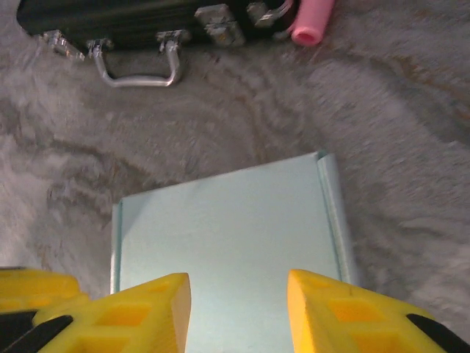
Question: Which way do you tap the metal handle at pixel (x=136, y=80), right or left in this view, to close the gap between it and the pink tube?
Answer: right

Question: Shove the pink tube toward the metal handle: does it go right or left in this picture?
Answer: left

